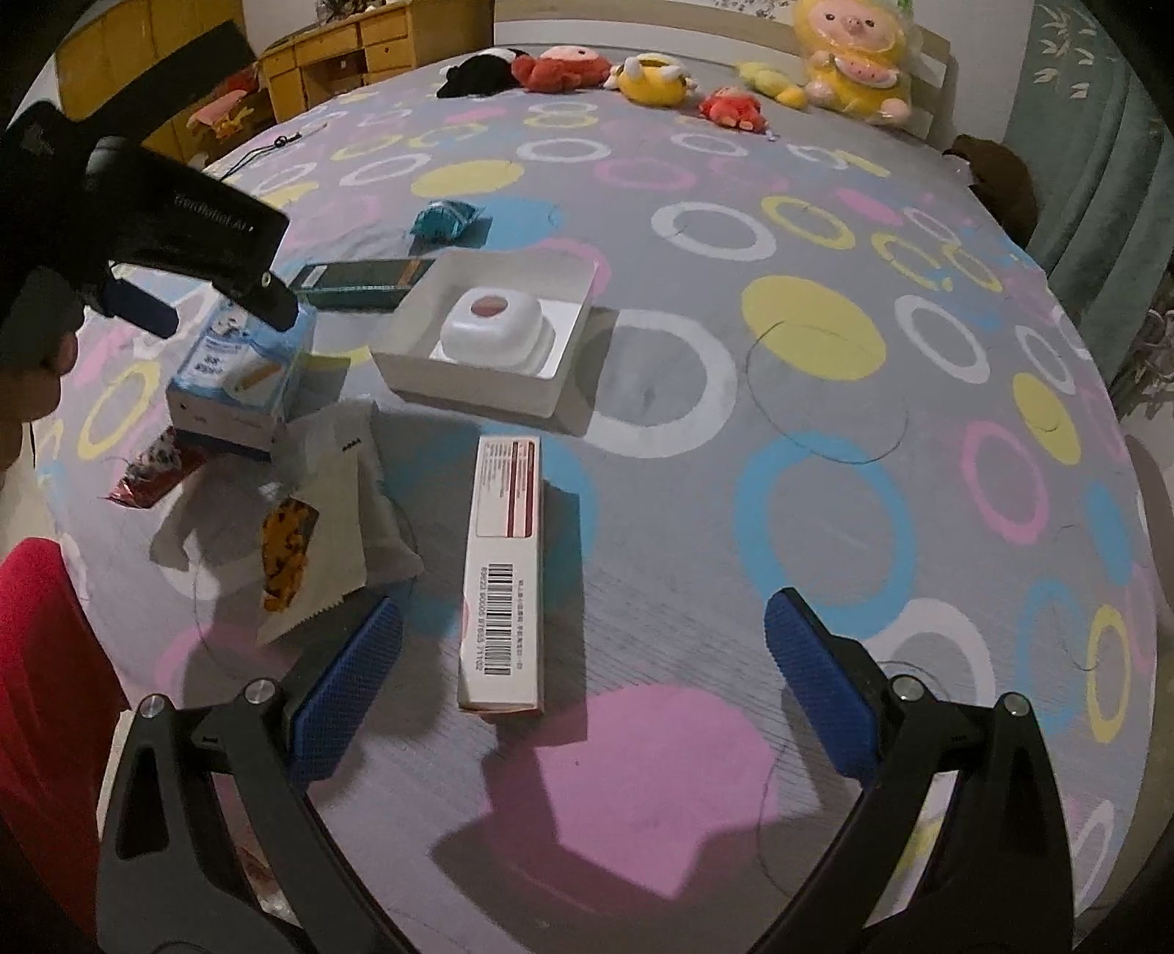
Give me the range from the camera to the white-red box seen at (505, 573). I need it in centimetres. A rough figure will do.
14

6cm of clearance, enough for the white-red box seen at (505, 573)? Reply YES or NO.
YES

